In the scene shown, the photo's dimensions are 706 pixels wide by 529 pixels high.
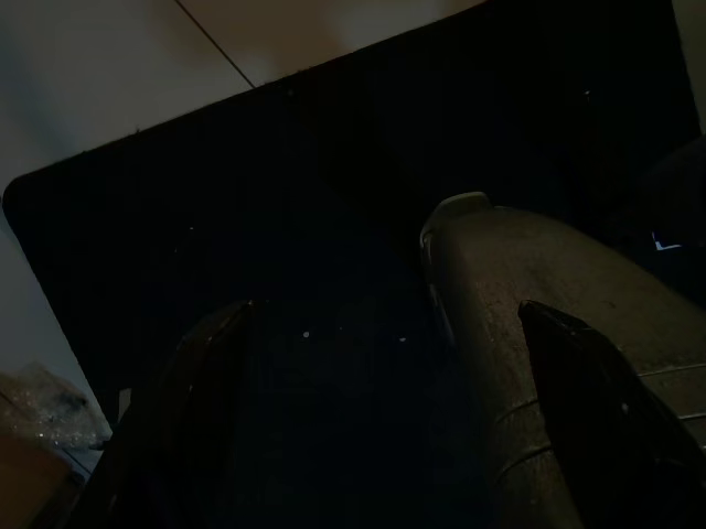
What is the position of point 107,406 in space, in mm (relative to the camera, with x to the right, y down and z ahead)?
(-403, 230, 713)

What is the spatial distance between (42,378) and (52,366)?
29 millimetres

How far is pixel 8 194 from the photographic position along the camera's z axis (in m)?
0.61

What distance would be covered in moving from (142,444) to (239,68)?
0.63 metres

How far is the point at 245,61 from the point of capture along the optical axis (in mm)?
606

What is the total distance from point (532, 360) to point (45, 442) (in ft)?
2.92

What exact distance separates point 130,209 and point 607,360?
0.64 meters

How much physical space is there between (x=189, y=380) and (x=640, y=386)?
0.07 metres

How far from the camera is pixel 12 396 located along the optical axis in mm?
710

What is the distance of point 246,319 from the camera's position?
0.10 m

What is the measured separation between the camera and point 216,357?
8.4 centimetres

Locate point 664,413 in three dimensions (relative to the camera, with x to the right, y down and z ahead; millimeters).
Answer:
(48, 23, 69)

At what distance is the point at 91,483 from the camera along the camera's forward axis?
2.38 inches

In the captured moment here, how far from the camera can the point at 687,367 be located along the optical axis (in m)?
0.11

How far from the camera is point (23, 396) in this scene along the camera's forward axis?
71.0 cm

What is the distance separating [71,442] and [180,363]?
0.84 metres

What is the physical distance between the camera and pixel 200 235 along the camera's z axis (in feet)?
1.96

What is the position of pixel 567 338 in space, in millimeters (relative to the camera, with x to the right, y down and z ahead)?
(41, 15, 87)
